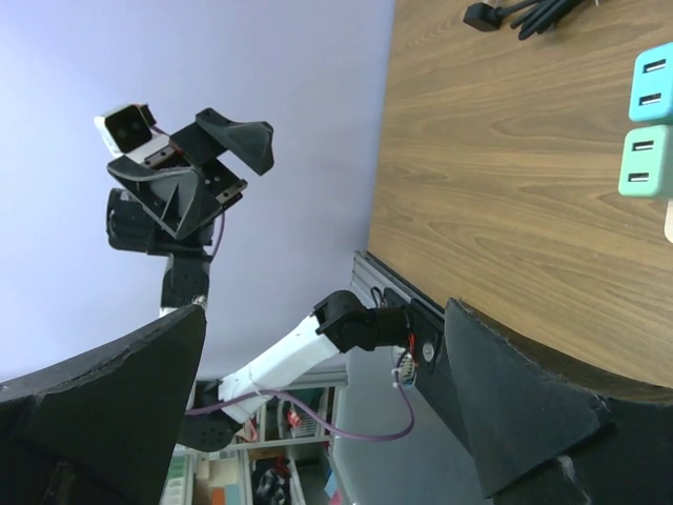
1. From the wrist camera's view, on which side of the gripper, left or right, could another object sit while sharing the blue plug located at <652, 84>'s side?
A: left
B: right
B
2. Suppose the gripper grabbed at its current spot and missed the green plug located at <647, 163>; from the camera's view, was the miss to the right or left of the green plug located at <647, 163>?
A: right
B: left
B
